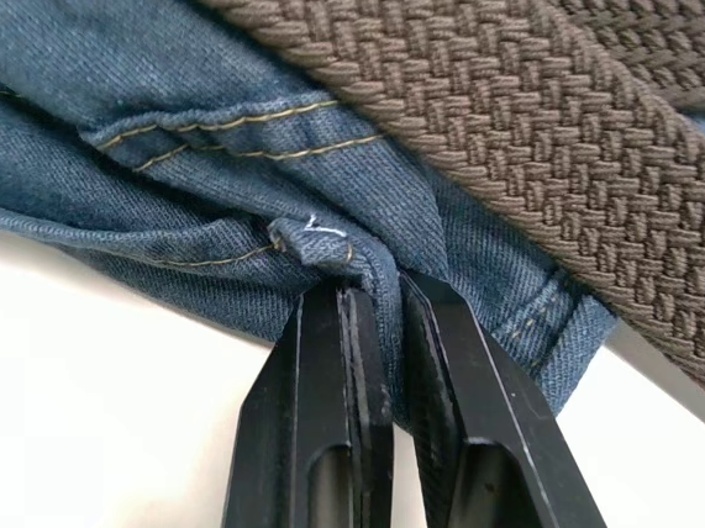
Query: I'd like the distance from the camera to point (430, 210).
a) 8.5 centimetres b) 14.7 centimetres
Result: a
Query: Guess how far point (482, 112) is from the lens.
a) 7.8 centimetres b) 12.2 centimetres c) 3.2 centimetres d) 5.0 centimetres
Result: a
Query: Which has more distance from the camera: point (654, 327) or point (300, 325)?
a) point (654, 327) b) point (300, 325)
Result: a
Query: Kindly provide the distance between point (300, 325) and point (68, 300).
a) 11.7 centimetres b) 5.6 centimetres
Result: b
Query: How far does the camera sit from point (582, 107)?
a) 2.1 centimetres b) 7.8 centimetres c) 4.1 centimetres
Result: b
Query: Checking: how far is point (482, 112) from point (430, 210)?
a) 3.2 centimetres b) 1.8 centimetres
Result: b
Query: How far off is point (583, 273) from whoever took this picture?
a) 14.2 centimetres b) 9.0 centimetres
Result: b
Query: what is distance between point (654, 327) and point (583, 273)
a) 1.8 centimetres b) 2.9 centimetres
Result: a
